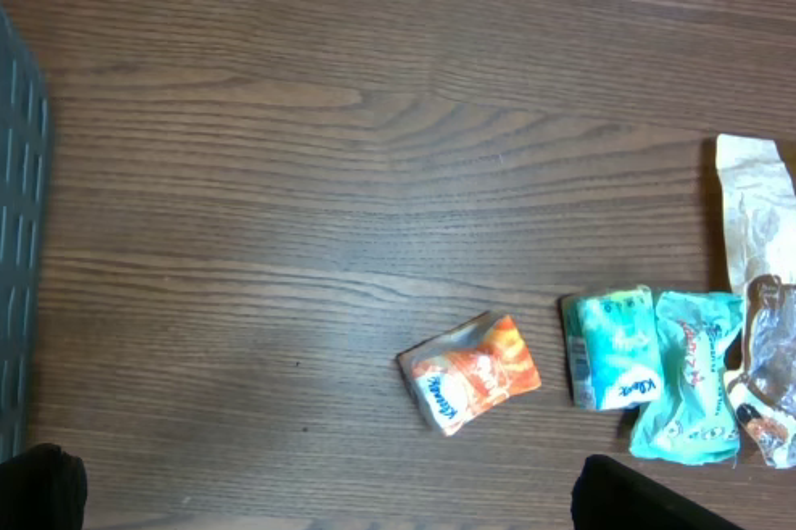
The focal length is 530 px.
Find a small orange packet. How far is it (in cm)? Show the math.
Position in the image: (471, 368)
Edge pixels: (414, 399), (524, 345)
Apparent size = sqrt((524 - 414)^2 + (399 - 345)^2) = 123 px
True size ≈ 7.6 cm
Distance = focal length * true size / apparent size = 530 * 7.6 / 123 = 32.7 cm
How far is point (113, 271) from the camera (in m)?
0.330
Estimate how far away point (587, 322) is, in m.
0.334
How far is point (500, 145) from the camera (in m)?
0.359
